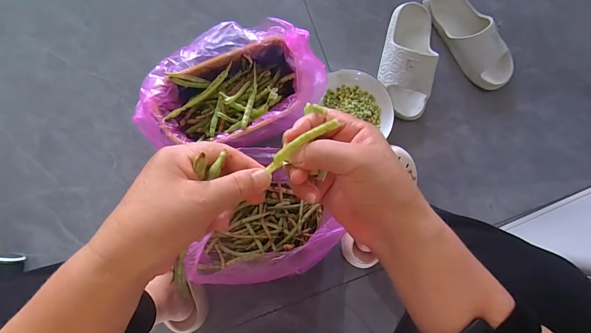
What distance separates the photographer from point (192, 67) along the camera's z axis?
1.757 feet

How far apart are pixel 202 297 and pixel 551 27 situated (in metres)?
1.01

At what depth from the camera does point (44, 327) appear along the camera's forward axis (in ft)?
0.58

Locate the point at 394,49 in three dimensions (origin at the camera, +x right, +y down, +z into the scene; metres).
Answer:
(0.215, -0.253, 0.710)

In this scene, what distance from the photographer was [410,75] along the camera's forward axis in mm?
696

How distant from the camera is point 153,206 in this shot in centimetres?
19.4

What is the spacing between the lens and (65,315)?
178mm

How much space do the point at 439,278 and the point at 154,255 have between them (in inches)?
7.21

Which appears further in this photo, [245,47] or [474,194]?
[474,194]

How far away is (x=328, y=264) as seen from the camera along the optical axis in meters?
0.68

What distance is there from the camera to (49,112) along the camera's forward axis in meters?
0.66

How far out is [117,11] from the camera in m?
0.69

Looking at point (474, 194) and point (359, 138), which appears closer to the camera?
point (359, 138)

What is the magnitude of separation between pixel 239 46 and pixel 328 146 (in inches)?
15.47

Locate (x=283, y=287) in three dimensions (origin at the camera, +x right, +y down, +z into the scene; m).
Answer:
(-0.026, 0.256, 0.690)

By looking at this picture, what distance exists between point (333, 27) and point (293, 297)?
1.968ft

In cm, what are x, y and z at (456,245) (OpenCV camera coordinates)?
(10.9, 5.4, 22.6)

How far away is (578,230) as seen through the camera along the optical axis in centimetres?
63.3

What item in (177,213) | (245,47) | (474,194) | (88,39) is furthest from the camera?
(474,194)

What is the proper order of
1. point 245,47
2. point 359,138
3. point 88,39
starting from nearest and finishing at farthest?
point 359,138 < point 245,47 < point 88,39

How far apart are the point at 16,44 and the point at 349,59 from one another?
2.316 feet

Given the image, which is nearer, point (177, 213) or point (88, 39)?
point (177, 213)

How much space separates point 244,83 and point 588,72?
86.3cm
